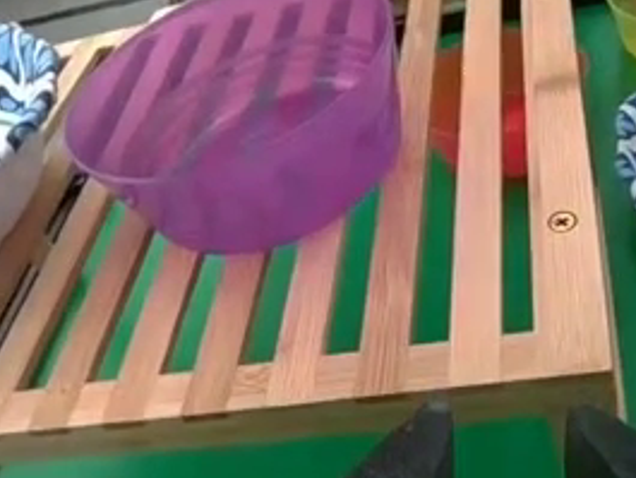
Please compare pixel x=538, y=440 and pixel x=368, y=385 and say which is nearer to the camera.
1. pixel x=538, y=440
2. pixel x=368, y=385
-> 2
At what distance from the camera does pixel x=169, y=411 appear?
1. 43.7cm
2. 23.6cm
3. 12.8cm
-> 2
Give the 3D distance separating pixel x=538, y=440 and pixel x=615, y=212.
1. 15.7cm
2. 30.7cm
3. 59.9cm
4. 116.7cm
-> 1
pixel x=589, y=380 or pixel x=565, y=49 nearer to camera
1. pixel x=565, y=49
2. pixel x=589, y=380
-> 2
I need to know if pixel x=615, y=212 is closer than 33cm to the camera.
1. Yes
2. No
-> 2
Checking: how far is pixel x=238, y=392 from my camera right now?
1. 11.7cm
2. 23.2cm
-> 2
